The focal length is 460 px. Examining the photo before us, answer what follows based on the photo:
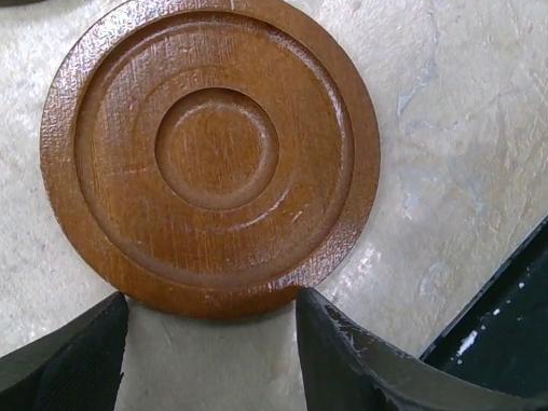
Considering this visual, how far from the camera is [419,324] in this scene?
169 millimetres

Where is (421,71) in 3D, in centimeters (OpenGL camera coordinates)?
(5.5, 5.0, -17.9)

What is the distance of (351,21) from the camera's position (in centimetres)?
17.5

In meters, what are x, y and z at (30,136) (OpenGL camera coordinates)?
(-0.080, 0.023, -0.146)

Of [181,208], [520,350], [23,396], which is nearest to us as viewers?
[23,396]

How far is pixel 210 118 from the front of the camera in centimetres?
15.3

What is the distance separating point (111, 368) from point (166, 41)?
103mm

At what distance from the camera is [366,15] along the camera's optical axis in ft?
0.579

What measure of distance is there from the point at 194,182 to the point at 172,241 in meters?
0.020

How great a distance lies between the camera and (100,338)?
11.1 centimetres

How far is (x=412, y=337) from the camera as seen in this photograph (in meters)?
0.168

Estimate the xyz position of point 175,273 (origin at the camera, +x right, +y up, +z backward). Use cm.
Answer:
(-3.1, -2.1, -14.3)

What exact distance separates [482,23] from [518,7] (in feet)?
0.057

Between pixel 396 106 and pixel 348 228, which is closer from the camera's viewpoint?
pixel 348 228

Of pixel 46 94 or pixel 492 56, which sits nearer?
pixel 46 94

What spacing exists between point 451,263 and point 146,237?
0.361ft

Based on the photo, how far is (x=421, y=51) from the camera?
0.180 metres

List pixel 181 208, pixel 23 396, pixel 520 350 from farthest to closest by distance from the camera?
pixel 520 350 → pixel 181 208 → pixel 23 396

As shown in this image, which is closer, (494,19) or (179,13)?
(179,13)

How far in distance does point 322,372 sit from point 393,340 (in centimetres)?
6.7

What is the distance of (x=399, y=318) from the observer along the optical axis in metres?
0.168

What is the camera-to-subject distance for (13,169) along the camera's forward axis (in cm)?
14.4

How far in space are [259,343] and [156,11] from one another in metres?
0.115
